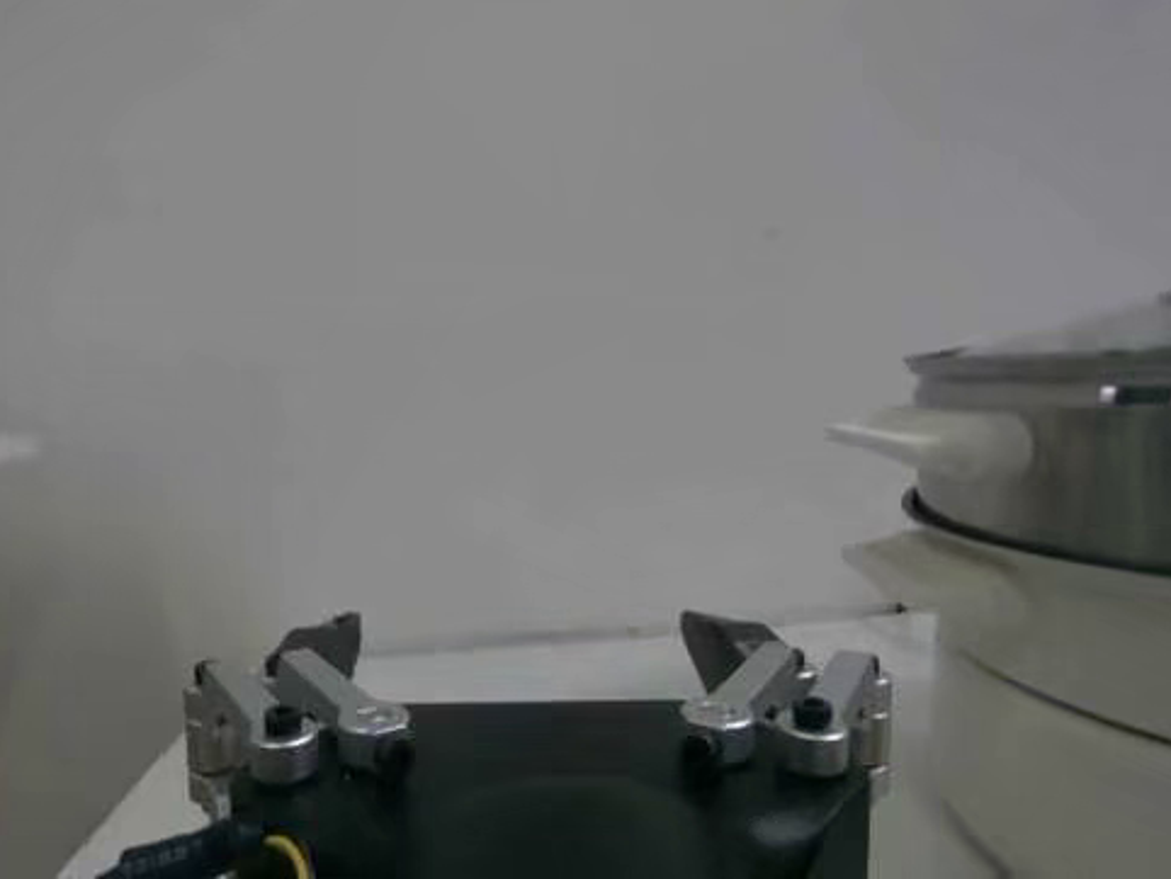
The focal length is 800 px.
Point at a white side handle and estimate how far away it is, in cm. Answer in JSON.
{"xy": [972, 445], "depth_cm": 29.4}
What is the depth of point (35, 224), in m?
0.648
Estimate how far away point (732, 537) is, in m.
0.665
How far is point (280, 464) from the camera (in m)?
0.664
